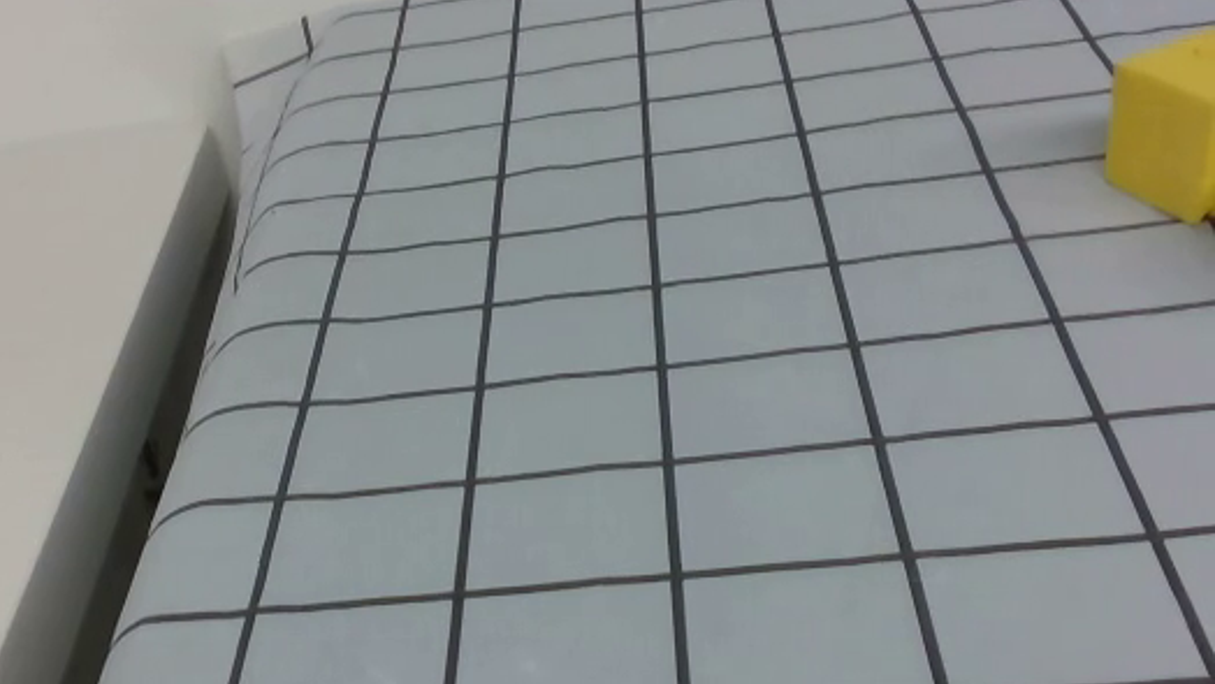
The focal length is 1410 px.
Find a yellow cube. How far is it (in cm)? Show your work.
Pixel: (1169, 126)
Opposite edges: (1159, 47), (1159, 209)
Span in the image = 209 − 47 = 162 px
True span ≈ 4.2 cm
Distance = focal length × true span / span in the image = 1410 × 4.2 / 162 = 36.6 cm
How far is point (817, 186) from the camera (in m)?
0.43
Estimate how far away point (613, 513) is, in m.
0.33
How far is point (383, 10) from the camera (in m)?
0.61
